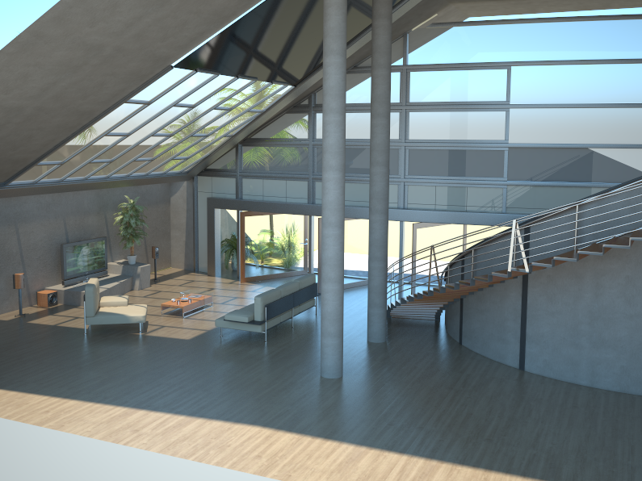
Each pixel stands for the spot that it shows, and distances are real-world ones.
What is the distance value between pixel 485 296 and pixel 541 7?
25.9ft

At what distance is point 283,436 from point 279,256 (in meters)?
11.0

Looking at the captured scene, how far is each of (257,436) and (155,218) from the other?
12504 millimetres

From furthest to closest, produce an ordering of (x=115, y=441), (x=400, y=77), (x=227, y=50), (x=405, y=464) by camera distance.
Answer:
(x=400, y=77)
(x=227, y=50)
(x=115, y=441)
(x=405, y=464)

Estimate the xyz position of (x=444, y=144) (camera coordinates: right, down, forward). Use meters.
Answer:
(2.96, -2.29, 17.11)

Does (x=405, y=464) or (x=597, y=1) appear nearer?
(x=405, y=464)

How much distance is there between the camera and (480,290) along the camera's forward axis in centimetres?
1308

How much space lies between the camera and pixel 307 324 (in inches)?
611

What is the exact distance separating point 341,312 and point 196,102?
5.84 metres

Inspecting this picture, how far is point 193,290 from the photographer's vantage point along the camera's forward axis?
56.0 feet

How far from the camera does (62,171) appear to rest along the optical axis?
50.1 ft

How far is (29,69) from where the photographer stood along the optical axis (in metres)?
10.3

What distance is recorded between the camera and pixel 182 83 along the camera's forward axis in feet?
44.3

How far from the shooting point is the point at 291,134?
1896 cm

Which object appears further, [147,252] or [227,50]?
[147,252]

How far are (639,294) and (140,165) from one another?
38.1 ft

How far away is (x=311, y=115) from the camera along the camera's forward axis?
18494 millimetres

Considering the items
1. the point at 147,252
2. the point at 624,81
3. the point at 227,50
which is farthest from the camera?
the point at 147,252

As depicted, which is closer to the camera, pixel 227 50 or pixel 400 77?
pixel 227 50

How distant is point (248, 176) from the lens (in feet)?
64.9

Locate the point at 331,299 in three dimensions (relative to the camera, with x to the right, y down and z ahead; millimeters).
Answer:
(172, 978, 11865)

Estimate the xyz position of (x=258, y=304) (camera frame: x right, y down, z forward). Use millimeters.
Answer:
(-1212, 1248, 13978)

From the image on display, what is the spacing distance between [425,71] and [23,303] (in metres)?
11.0
